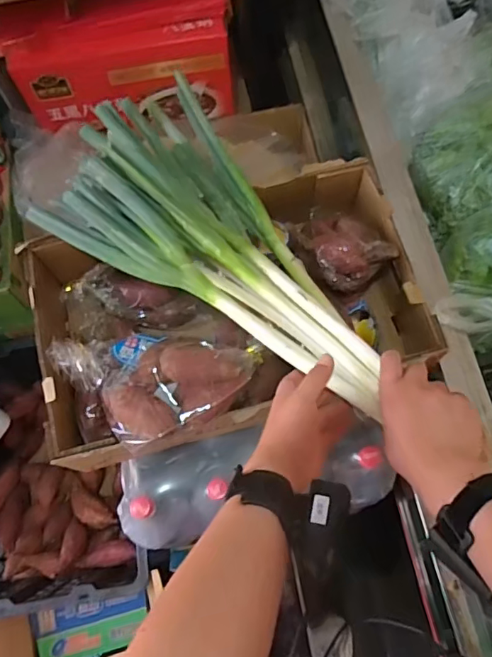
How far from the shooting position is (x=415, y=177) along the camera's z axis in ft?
2.839

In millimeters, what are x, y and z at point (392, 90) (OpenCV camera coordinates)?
(253, -411, 896)

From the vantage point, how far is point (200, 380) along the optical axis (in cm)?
59.4

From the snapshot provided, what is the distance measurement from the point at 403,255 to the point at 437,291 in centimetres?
9.3

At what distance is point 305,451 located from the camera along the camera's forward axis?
0.482 m

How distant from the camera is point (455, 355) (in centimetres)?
70.5

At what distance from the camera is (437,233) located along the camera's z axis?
2.766ft

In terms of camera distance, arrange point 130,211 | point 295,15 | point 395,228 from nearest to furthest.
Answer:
point 130,211 → point 395,228 → point 295,15

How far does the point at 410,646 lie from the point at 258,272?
110.9 centimetres

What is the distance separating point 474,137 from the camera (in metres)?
0.808

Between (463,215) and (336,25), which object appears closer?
(463,215)

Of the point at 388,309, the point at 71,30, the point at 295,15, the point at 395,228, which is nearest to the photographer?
the point at 395,228

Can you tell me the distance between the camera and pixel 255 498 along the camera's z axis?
43.3 cm

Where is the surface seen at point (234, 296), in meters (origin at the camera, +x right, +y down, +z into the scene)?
(-0.014, -0.038, 0.605)

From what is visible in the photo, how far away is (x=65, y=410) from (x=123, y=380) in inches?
3.51

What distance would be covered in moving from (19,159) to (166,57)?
0.338m

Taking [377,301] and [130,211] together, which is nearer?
[130,211]

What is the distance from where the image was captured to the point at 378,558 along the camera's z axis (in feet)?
4.375

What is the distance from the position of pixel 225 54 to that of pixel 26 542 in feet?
3.474

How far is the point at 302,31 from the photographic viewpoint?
3.994 ft

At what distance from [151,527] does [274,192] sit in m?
0.534

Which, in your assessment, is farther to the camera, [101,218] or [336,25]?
[336,25]

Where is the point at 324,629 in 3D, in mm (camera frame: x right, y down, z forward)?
(186, 714, 1230)
